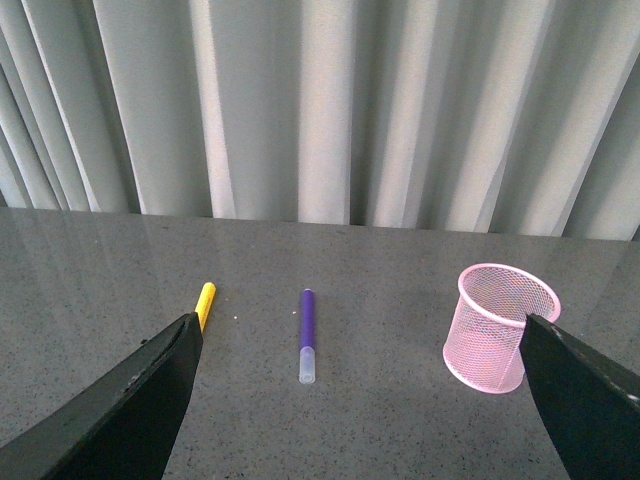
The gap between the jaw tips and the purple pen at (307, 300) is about thirty-eight centimetres.
